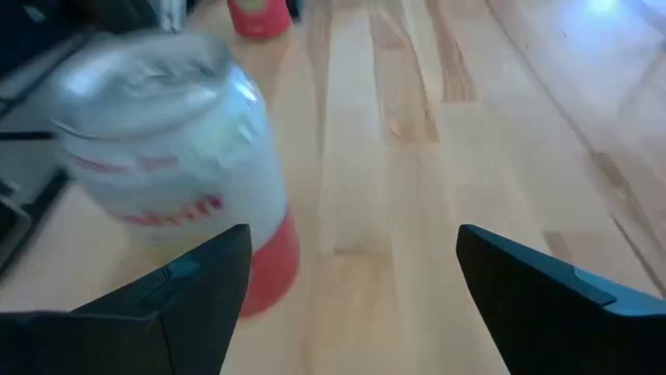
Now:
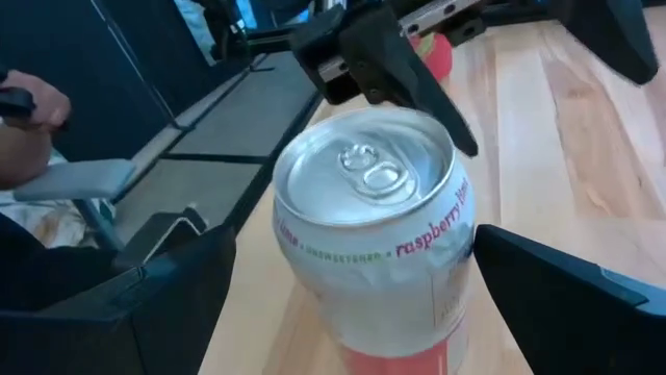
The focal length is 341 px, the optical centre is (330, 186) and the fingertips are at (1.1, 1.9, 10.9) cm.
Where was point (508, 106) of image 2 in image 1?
[338, 58]
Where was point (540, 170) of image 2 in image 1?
[358, 110]
